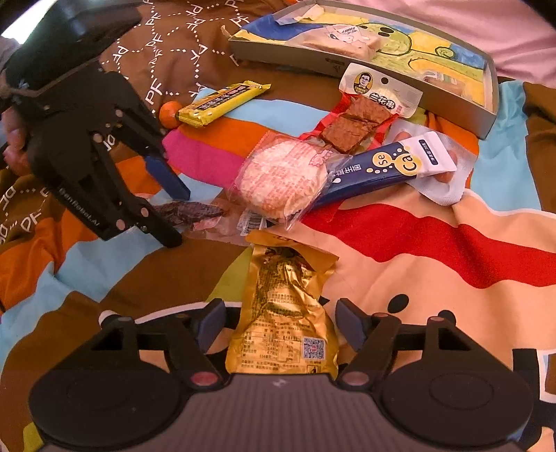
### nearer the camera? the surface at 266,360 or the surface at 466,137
The surface at 266,360

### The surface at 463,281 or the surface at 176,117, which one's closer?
The surface at 463,281

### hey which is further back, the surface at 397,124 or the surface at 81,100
The surface at 397,124

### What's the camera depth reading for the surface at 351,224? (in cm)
19.0 cm

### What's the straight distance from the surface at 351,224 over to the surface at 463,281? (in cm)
9.3 cm

